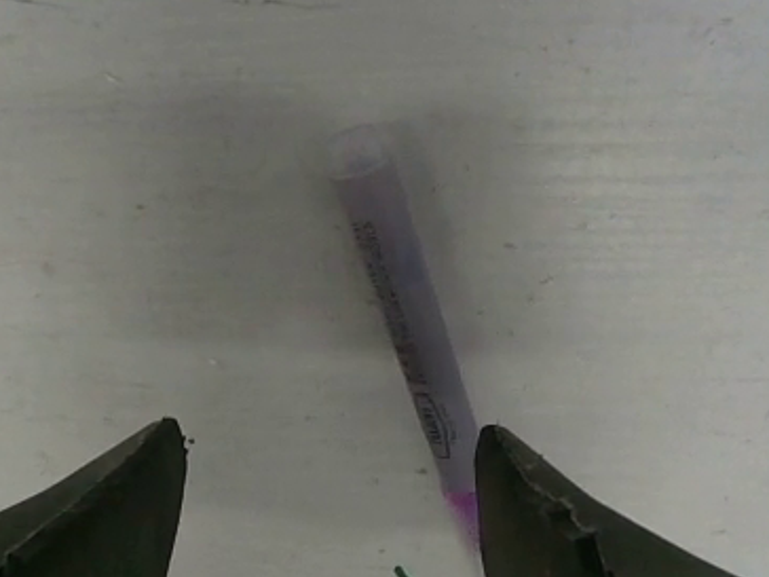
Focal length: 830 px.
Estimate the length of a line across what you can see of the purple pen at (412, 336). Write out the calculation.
Physical span ≈ 1.1 cm
Endpoints: (394, 342), (444, 327)
Apparent span = √((444 − 394)² + (342 − 327)²) = 52 px
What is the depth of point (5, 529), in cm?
9.6
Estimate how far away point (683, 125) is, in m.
0.148
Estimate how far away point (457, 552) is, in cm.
20.4
